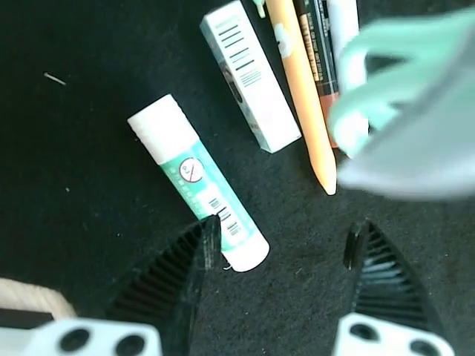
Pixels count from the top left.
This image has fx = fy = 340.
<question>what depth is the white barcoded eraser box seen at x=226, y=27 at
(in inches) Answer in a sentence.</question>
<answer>The white barcoded eraser box seen at x=226, y=27 lies at roughly 5.4 in from the camera.</answer>
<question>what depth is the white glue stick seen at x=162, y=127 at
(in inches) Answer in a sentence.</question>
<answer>The white glue stick seen at x=162, y=127 lies at roughly 5.5 in from the camera.</answer>
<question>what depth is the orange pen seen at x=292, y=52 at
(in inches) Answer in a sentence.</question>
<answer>The orange pen seen at x=292, y=52 lies at roughly 6.0 in from the camera.</answer>
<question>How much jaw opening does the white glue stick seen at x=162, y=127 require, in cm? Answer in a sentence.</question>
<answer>The breadth of the white glue stick seen at x=162, y=127 is about 2.1 cm.</answer>
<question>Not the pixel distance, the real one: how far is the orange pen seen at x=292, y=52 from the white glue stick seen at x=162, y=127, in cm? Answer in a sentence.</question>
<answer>The Euclidean distance from the orange pen seen at x=292, y=52 to the white glue stick seen at x=162, y=127 measures 6.8 cm.</answer>
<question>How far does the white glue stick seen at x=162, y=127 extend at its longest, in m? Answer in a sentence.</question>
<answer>The longest measurement of the white glue stick seen at x=162, y=127 is around 0.089 m.</answer>
